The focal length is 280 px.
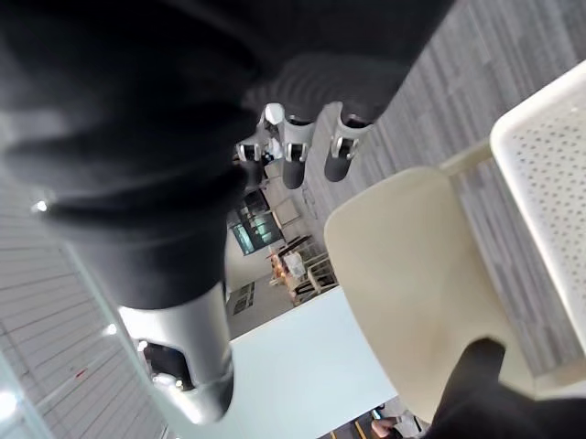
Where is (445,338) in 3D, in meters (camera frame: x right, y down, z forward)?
(0.243, 0.167, 0.417)

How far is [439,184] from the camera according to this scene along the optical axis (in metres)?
0.405

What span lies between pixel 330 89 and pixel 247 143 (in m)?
0.064

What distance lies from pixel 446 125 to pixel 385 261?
899 millimetres

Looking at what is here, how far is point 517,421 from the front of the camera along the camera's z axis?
12.0cm

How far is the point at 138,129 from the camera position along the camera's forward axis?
1.67 inches

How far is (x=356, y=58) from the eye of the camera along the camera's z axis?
0.222 feet

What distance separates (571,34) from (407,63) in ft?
2.919

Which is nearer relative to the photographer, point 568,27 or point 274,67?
point 274,67

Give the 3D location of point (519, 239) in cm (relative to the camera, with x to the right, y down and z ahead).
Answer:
(85.1, 3.8, 99.5)

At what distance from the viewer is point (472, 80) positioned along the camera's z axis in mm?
870

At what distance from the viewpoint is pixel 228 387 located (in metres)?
0.085

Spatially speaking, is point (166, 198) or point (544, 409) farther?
point (544, 409)

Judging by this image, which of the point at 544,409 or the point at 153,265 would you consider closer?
the point at 153,265

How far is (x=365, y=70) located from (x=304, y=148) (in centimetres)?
9.3

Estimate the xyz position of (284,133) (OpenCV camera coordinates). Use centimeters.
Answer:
(0.0, -5.6, 16.4)

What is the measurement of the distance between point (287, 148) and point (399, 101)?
1.296 metres

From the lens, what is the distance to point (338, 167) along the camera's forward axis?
189 mm

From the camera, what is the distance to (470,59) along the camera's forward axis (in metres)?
0.842

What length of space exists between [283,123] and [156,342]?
0.129 m

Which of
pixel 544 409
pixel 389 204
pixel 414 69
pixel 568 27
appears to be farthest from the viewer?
pixel 414 69

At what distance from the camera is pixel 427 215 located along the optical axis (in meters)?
0.405

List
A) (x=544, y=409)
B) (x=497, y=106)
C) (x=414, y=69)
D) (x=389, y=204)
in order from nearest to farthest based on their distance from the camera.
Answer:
(x=544, y=409), (x=389, y=204), (x=497, y=106), (x=414, y=69)
